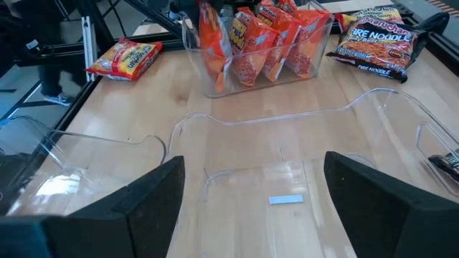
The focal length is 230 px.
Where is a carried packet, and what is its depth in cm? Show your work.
Location: (214, 39)
Opposite edges: (203, 48), (229, 43)
Apparent size = √((229 − 203)² + (48 − 43)²) = 26 px
True size ≈ 4.6 cm
Distance = focal length × true size ÷ apparent size = 230 × 4.6 ÷ 26 = 40.7 cm
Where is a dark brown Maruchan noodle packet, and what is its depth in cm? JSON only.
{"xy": [381, 44], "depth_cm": 41.4}
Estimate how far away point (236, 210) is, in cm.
28.6
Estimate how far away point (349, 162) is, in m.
0.093
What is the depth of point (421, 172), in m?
0.289
